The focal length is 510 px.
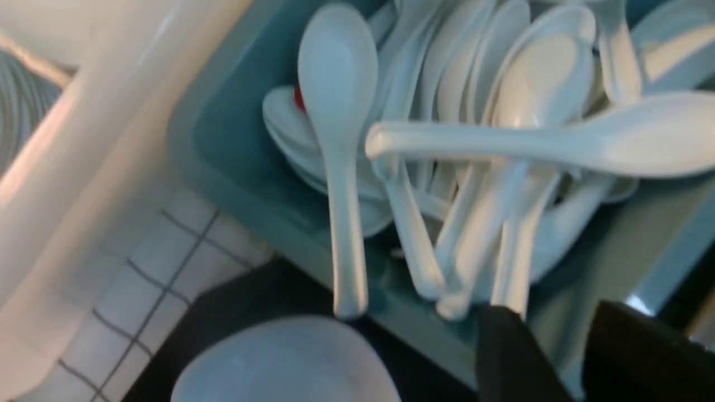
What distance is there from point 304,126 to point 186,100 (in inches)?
2.26

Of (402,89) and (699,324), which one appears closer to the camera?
(699,324)

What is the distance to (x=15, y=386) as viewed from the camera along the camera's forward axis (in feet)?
0.98

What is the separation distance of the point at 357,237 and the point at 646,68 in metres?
0.15

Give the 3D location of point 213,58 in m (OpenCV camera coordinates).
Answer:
(-0.071, -0.069, 0.233)

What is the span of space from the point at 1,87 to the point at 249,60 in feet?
0.55

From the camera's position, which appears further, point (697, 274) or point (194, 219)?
point (194, 219)

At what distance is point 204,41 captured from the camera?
226mm

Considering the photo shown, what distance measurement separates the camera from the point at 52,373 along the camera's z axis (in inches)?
12.54

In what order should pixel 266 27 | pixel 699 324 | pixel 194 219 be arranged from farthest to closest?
pixel 194 219
pixel 266 27
pixel 699 324

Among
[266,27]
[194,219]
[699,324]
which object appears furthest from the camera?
[194,219]

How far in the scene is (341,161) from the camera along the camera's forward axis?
9.66 inches

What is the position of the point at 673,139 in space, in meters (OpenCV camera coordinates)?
(0.127, -0.029, 0.213)

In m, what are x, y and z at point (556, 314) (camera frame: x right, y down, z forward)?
(0.092, 0.051, 0.247)

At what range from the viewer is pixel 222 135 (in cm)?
25.1

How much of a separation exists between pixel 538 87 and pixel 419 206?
0.08 m

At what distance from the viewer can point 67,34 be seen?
27.0 cm

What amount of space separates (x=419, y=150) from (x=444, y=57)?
53mm

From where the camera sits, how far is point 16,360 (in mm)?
279

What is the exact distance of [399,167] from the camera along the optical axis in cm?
25.4

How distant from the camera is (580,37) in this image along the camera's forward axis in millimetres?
238

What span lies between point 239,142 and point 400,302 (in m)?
0.12

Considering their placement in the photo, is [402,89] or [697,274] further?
[402,89]
